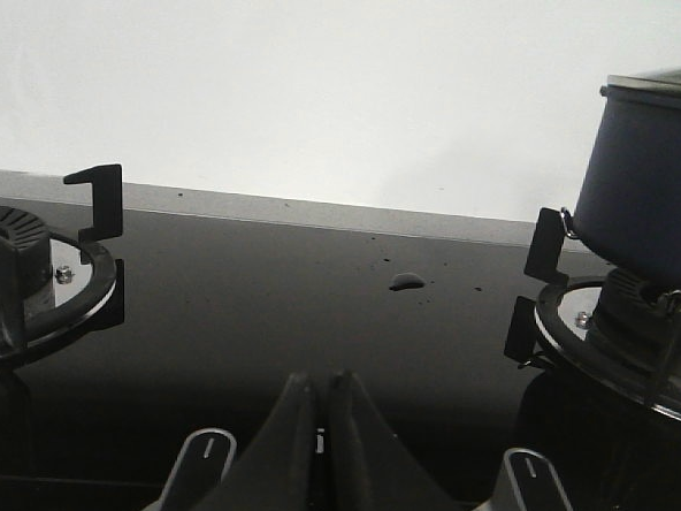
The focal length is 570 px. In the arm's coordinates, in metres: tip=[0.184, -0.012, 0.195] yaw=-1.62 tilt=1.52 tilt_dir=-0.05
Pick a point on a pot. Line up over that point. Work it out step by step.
Pot: at (641, 172)
Going straight down, the gripper lands: below the image
Gap right in the image ≈ 0.153 m
Gap up in the image ≈ 0.175 m
Image right, in the arm's axes = (cos(yaw), sin(yaw)) = (cos(-1.62), sin(-1.62)) = (-0.049, -0.999)
Image up, in the arm's axes = (-sin(yaw), cos(yaw)) = (0.999, -0.049)
Move = gap right × image right + gap up × image up = 0.153 × (-0.049, -0.999) + 0.175 × (0.999, -0.049) = (0.167, -0.161) m
New position = tip + move = (0.184, -0.012) + (0.167, -0.161) = (0.351, -0.173) m
Distance to move = √(0.167² + (-0.161)²) = 0.232 m
Lined up before the move (within 0.02 m)? 0.232 ≥ 0.02, so no
